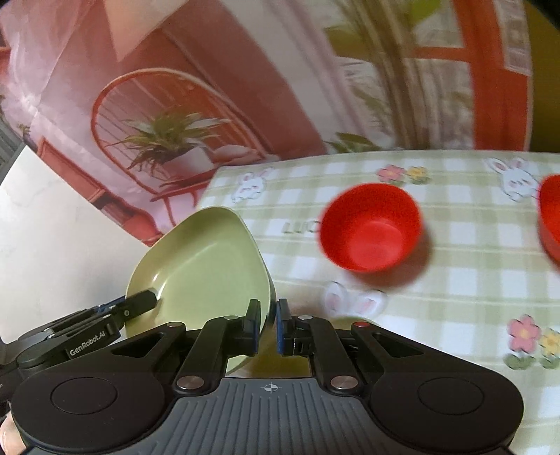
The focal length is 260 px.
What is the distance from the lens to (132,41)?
29.0 cm

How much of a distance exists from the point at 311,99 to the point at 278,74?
69 mm

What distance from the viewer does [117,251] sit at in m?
1.085

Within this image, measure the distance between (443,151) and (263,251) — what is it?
1.077 ft

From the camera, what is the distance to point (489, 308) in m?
0.189

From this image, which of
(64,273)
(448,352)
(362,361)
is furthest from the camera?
(64,273)

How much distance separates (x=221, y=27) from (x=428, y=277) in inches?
16.54

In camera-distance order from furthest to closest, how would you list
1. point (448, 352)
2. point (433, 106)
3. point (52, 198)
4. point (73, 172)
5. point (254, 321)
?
1. point (52, 198)
2. point (73, 172)
3. point (433, 106)
4. point (448, 352)
5. point (254, 321)

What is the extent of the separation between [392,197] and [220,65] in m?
0.323

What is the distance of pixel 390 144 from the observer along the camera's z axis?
40.5cm

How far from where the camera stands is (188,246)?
0.715 ft

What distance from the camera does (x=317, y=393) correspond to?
0.175 ft

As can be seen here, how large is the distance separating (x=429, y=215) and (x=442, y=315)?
0.422ft

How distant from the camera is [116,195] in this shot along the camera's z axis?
29.69 inches

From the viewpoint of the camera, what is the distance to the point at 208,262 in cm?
20.7

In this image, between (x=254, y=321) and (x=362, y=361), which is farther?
(x=254, y=321)

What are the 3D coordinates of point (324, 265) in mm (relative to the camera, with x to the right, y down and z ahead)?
(71, 23, 322)

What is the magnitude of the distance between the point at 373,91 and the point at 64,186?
3.685 ft

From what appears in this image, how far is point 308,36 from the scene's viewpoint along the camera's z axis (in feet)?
0.879

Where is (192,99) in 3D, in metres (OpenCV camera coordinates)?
(-0.136, -0.269, 0.415)

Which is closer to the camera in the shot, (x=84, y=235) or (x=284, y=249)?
(x=284, y=249)

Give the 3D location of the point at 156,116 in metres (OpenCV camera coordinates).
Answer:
(-0.229, -0.269, 0.462)

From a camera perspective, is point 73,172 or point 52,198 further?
point 52,198
